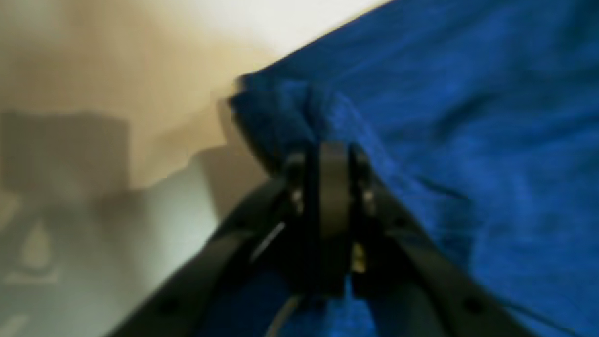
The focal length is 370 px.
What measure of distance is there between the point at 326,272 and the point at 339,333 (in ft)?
0.185

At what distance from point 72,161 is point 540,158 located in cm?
21.3

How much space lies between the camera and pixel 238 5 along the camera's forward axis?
164mm

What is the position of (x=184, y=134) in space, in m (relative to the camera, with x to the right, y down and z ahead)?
(-0.049, -0.014, 0.161)

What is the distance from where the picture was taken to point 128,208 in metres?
0.159

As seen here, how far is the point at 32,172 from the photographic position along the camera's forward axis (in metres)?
0.159

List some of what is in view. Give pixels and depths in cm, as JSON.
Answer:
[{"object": "t-shirt", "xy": [526, 143], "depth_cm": 17.0}]

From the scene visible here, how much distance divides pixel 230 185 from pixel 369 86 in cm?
7.6

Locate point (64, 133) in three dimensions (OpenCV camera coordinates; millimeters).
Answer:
(-97, -14, 160)

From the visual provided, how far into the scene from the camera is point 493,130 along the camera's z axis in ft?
0.549

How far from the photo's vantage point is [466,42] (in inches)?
6.75

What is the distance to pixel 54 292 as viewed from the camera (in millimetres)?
157

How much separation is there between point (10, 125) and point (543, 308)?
0.804 feet

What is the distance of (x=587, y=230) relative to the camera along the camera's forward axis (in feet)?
0.547

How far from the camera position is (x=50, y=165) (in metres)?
0.159
